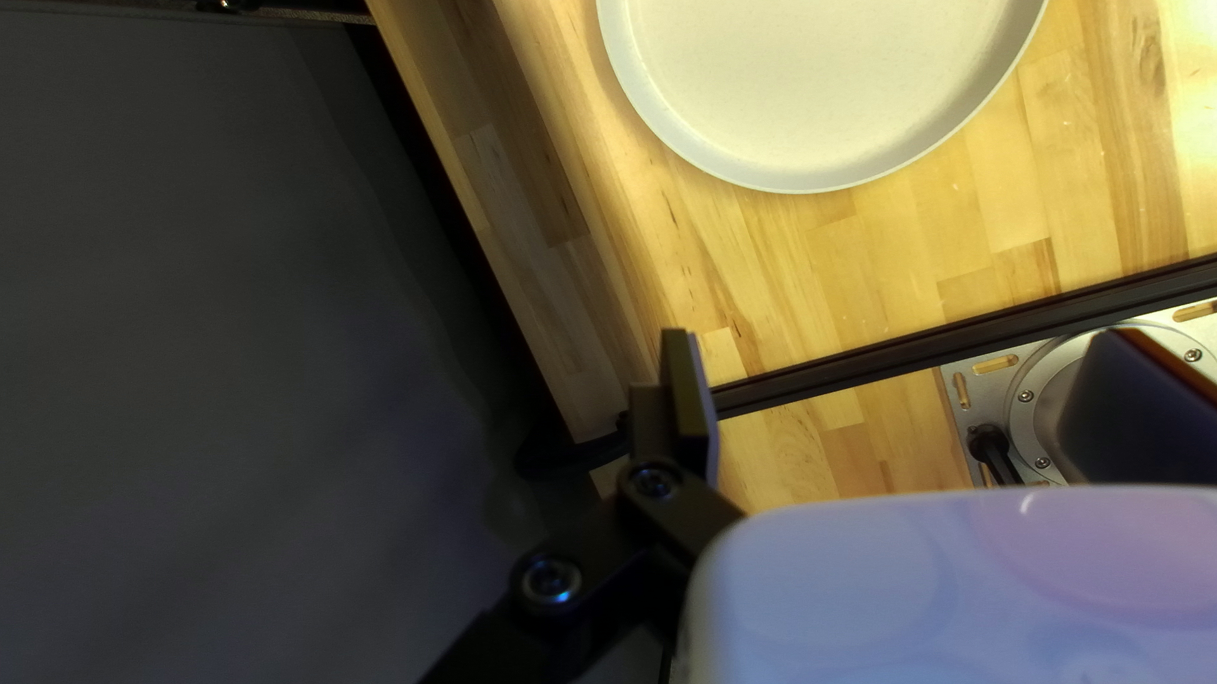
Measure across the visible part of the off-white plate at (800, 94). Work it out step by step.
True span ≈ 21.4 cm
Edges: (628, 96), (989, 96)
Span in the image = 989 − 628 = 361 px
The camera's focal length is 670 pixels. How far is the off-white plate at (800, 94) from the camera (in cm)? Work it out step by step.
Depth = focal length × true span / span in the image = 670 × 21.4 / 361 = 39.7 cm
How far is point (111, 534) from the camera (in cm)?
31.5
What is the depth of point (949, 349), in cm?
45.4
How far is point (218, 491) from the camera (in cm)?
37.1
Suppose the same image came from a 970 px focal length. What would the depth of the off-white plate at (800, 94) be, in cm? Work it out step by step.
Depth = focal length × true span / span in the image = 970 × 21.4 / 361 = 57.5 cm
